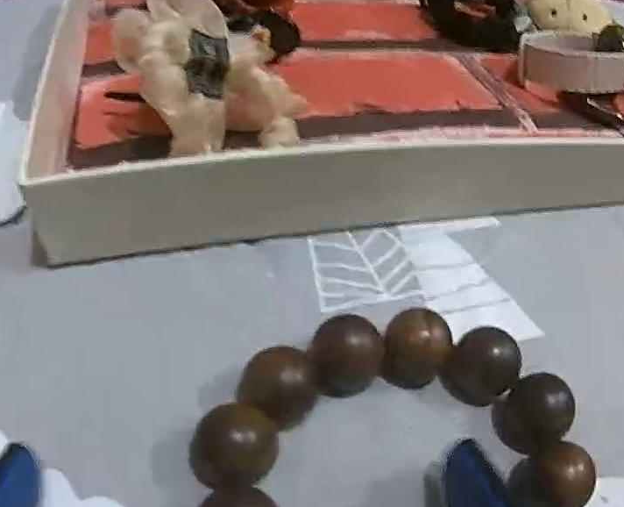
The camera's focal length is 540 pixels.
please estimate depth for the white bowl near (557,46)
This image doesn't seem to have a white bowl in it.
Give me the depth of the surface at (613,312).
16.4 cm
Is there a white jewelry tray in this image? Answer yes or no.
yes
